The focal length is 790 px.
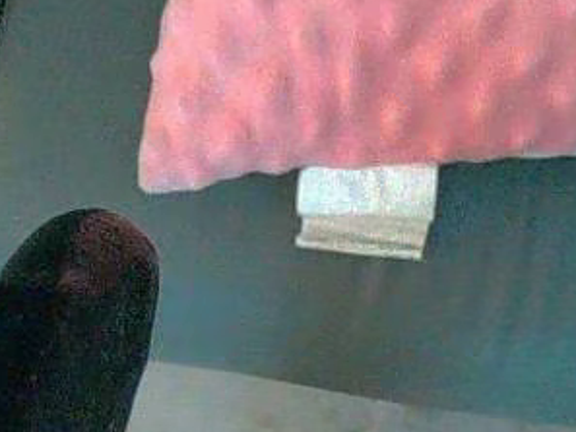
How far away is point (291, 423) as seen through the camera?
68.9 cm

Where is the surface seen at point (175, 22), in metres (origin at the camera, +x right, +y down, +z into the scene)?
(-0.032, -0.056, 0.230)

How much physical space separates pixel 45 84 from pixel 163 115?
3.11 inches

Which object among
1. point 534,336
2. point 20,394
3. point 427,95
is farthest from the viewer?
point 534,336

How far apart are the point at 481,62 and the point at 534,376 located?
12.9cm

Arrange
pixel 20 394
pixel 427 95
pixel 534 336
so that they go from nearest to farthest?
1. pixel 20 394
2. pixel 427 95
3. pixel 534 336

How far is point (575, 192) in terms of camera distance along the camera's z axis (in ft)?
0.862

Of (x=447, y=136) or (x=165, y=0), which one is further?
(x=165, y=0)

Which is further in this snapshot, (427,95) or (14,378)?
(427,95)

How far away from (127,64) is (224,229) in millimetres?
71

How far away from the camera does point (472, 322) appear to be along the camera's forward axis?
0.907ft

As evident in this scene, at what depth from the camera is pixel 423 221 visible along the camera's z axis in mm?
242

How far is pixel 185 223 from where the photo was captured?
27.8cm

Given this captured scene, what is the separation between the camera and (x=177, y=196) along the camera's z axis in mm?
277

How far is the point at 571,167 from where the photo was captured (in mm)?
264

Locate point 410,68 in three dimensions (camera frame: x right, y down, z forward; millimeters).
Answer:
(34, -41, 216)

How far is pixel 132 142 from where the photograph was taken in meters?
0.282

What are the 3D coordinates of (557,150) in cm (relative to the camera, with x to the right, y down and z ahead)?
(8.1, -2.0, 22.8)

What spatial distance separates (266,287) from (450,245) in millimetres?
67

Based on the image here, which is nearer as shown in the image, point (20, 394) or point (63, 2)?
point (20, 394)

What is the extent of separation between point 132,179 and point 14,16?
7.8cm

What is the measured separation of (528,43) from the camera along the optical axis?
212 mm

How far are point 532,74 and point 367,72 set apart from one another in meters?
0.046
